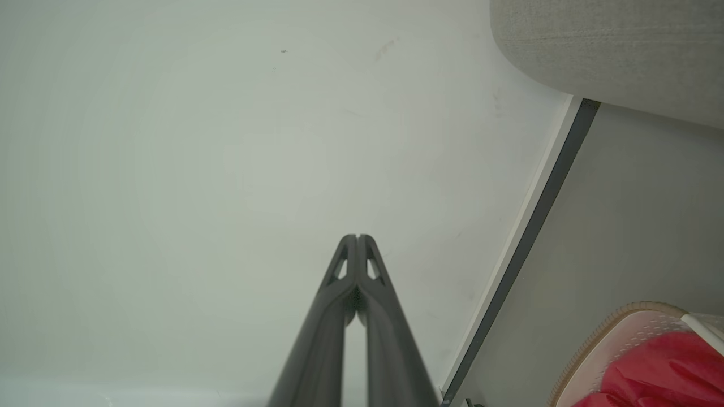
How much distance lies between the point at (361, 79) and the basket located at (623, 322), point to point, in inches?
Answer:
Somewhere around 20.4 inches.
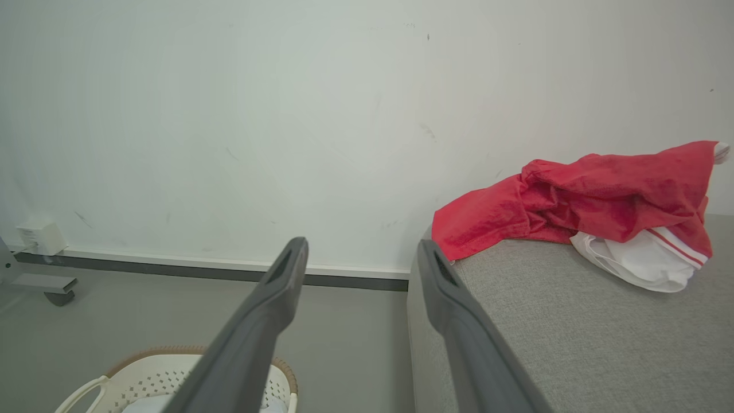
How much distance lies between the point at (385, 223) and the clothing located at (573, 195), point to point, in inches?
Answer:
Somewhere around 16.2 inches.
